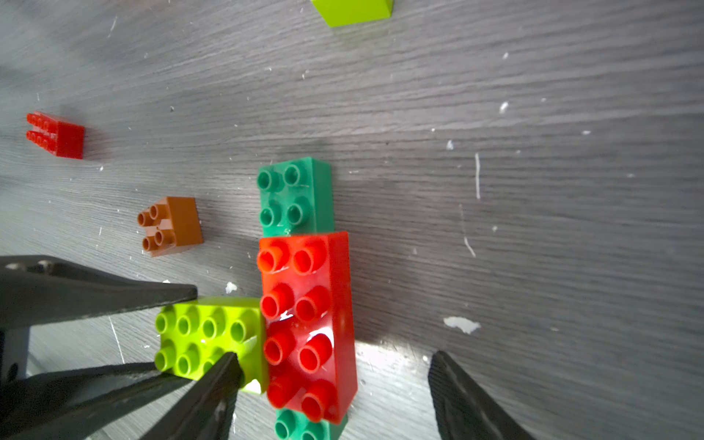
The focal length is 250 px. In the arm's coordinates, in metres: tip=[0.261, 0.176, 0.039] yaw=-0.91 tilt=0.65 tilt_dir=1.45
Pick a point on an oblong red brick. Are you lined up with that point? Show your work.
Oblong red brick: pixel (308, 316)
Going straight down, the gripper lands at: (340, 362)
Error right in the image ≈ -0.008 m
Error up in the image ≈ 0.019 m
Image right, in the arm's axes = (cos(yaw), sin(yaw)) = (cos(-0.91), sin(-0.91)) = (0.614, -0.790)
Image up, in the arm's axes = (-sin(yaw), cos(yaw)) = (0.790, 0.614)
Move = error right * image right + error up * image up = -0.008 * (0.614, -0.790) + 0.019 * (0.790, 0.614) = (0.010, 0.018) m
New position = tip + move = (0.261, 0.176) + (0.010, 0.018) = (0.271, 0.194) m
Distance to move = sqrt(0.010^2 + 0.018^2) = 0.021 m
Lined up (within 0.02 m)? 0.021 >= 0.02, so no
